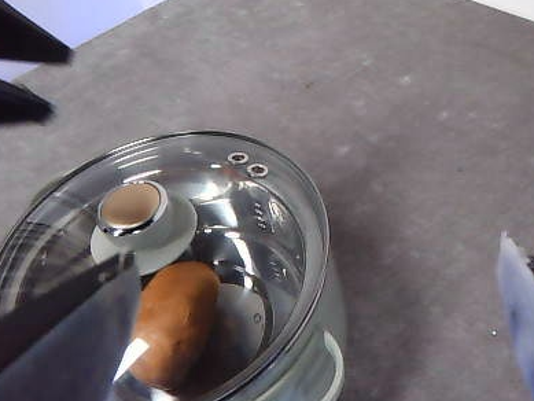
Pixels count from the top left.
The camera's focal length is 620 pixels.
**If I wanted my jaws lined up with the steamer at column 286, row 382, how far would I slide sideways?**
2.2cm to the left

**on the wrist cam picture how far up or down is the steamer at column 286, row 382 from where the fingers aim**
19.9cm down

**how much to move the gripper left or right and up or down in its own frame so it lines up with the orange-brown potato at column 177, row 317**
10.1cm to the left, 19.7cm down

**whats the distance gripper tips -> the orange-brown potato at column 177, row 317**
around 33.1cm

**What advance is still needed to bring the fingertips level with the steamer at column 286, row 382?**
around 18.6cm

